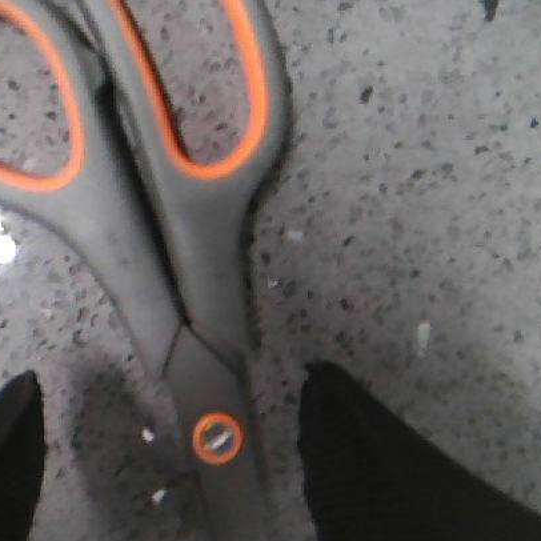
Q: Is the scissors to your left, gripper-wise? Reply YES or NO.
A: YES
Q: How far above or below the gripper's pointing line is the scissors in the wrist camera image? Roughly is fine. Answer in a sentence.
A: The vertical component of the scissors's offset from the gripper axis, in the wrist image, is 33 millimetres up.
Q: Please estimate how far the scissors lies ahead of the gripper tips along its pointing axis. Roughly is fine. Answer in a sentence.
A: Along the tool axis, the scissors sit beyond the tool tip by 30 millimetres.
